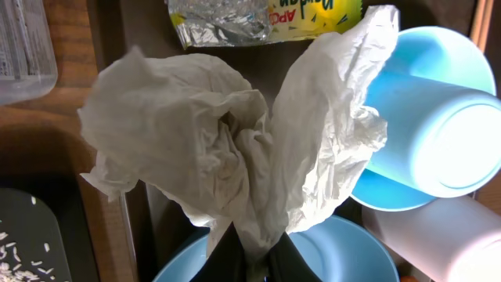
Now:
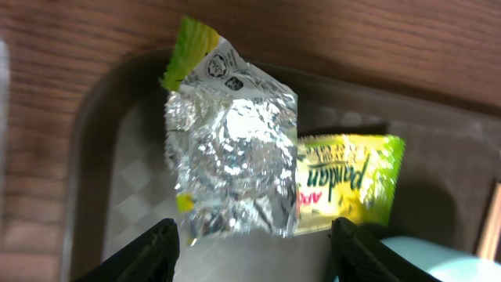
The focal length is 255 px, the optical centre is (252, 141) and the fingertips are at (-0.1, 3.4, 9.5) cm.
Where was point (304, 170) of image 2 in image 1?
out of view
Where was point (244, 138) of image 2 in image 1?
out of view
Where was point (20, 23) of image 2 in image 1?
out of view
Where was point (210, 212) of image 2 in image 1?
[199, 25]
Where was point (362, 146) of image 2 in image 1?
out of view
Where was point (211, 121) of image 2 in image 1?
out of view
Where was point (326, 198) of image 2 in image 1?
[300, 16]
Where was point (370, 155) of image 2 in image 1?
out of view
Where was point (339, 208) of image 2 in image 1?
[313, 24]
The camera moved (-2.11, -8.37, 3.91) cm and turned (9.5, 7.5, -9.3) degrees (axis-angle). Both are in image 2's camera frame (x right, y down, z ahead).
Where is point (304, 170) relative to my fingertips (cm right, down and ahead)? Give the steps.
Match in image 1: out of view, so can't triangulate
Estimated depth ≈ 14.3 cm
Right of the camera = (x - centre x) · depth / focal length = (304 - 252) · 14.3 / 255 = 2.9 cm
Down from the camera = (y - centre y) · depth / focal length = (170 - 141) · 14.3 / 255 = 1.6 cm
From the fingertips = (right, down, depth) - fingertips = (2.9, 1.6, 14.3) - (-0.1, 3.4, 9.5) = (3.0, -1.8, 4.8) cm
Is that point where the fingertips would close? no
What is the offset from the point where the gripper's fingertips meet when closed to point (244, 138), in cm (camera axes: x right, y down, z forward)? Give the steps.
Match in image 1: out of view, so can't triangulate
Estimated depth ≈ 10.5 cm
Right of the camera = (x - centre x) · depth / focal length = (244 - 252) · 10.5 / 255 = -0.3 cm
Down from the camera = (y - centre y) · depth / focal length = (138 - 141) · 10.5 / 255 = -0.1 cm
From the fingertips = (right, down, depth) - fingertips = (-0.3, -0.1, 10.5) - (-0.1, 3.4, 9.5) = (-0.2, -3.5, 1.0) cm
Is that point where the fingertips would close? no
